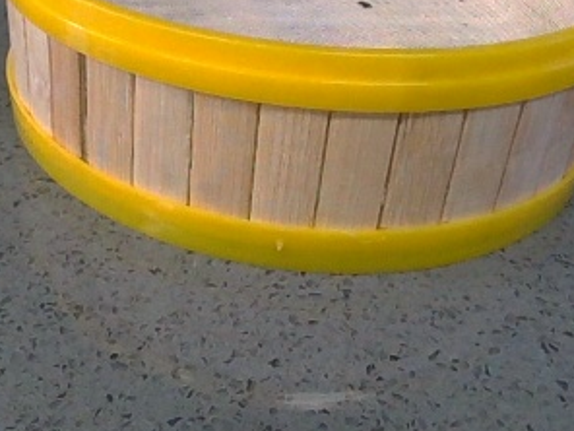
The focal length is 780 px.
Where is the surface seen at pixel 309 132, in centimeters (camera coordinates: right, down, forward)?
(0.5, -2.1, 19.3)

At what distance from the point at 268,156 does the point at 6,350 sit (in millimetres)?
80

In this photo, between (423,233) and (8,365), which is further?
(423,233)

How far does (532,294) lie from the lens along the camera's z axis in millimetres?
224

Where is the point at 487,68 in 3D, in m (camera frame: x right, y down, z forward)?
(0.049, -0.036, 0.194)

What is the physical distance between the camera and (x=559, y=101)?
215 mm

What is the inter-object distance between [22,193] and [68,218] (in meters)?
0.020

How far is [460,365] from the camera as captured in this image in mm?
198

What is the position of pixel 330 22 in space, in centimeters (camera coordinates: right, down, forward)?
(1.6, -7.4, 29.4)

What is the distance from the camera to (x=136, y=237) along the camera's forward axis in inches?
8.76

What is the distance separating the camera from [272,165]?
0.655ft

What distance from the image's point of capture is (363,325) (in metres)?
0.205

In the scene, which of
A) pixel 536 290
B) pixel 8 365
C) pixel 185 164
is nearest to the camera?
pixel 8 365

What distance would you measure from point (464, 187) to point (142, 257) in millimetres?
90

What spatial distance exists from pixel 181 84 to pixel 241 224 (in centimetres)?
4.3

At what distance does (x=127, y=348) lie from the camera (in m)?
0.188

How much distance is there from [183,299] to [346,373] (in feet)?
0.150

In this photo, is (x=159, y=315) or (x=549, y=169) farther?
(x=549, y=169)

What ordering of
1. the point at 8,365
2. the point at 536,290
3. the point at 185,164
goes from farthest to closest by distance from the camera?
the point at 536,290 → the point at 185,164 → the point at 8,365

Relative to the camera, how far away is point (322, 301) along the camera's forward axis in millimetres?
210

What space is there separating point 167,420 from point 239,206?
0.200 feet

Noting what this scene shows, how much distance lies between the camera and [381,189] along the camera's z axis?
206mm
